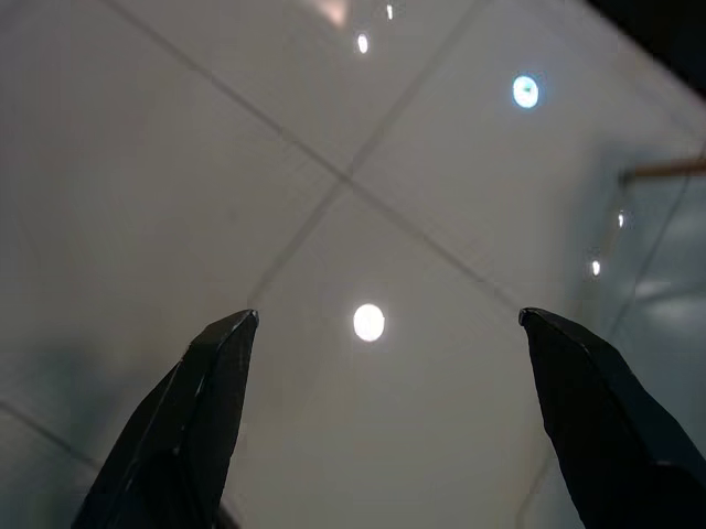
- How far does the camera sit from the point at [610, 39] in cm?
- About 97.4 cm from the camera.
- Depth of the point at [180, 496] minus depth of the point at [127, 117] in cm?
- I'd say -76.9 cm.
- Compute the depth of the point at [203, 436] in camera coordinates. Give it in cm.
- Its depth is about 7.7 cm.
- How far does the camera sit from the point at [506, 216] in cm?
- It's roughly 86.1 cm from the lens.
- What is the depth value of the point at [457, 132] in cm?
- Close to 87.1 cm.
